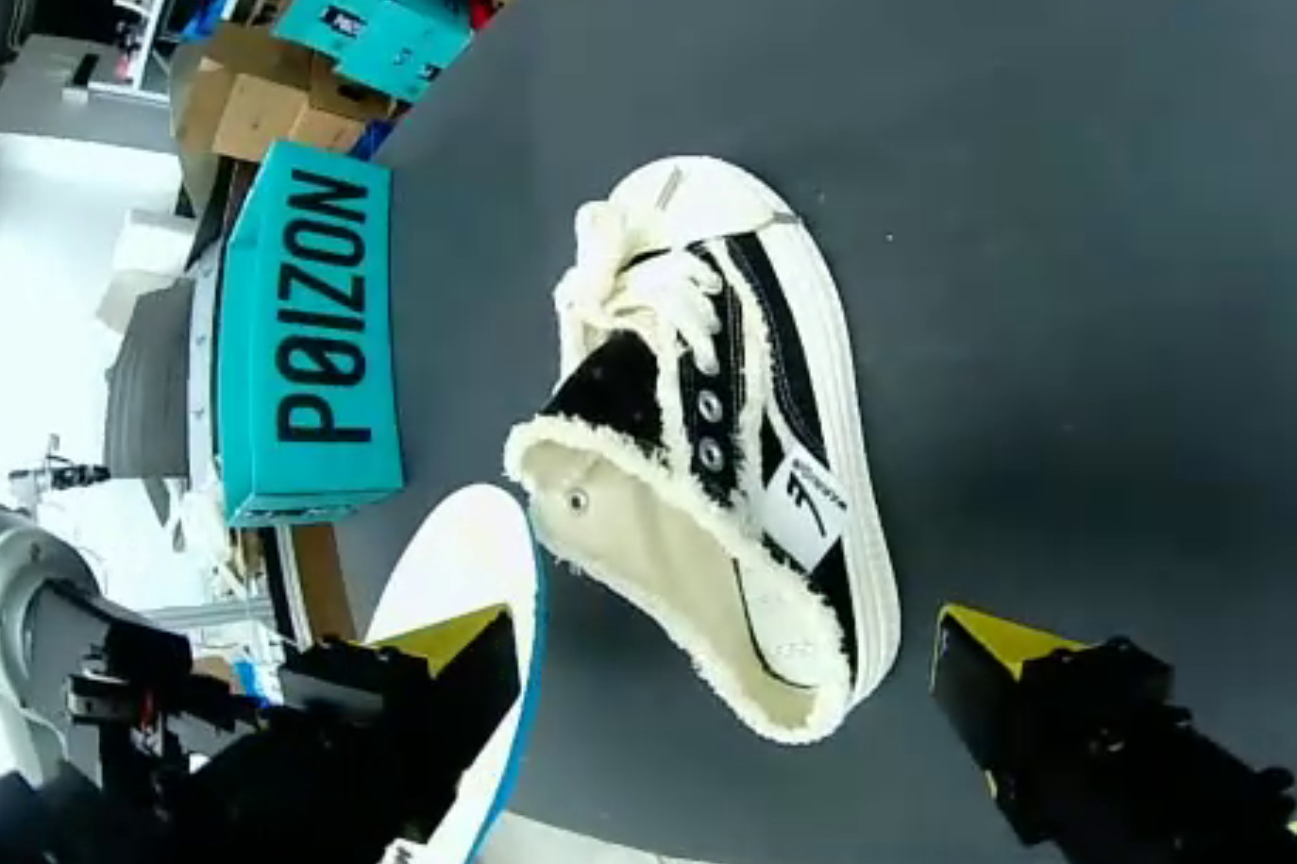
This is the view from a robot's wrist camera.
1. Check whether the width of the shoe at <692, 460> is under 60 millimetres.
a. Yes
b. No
b.
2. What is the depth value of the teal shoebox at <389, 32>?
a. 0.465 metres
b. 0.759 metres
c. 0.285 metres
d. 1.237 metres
d.
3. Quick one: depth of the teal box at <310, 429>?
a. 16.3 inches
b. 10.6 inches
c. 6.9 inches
a.
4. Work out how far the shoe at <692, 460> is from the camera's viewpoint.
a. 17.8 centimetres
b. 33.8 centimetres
a.
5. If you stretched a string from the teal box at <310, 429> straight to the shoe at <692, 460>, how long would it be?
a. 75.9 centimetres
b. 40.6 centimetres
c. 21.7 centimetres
b.
